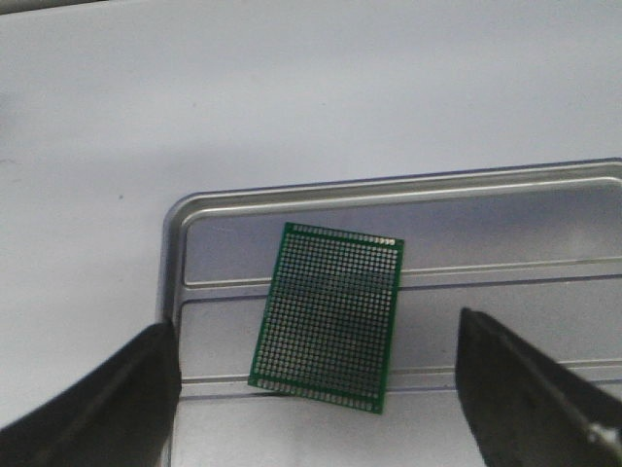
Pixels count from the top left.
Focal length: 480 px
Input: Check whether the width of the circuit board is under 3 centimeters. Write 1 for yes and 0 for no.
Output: 0
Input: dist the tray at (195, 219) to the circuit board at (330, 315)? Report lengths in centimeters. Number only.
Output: 8.8
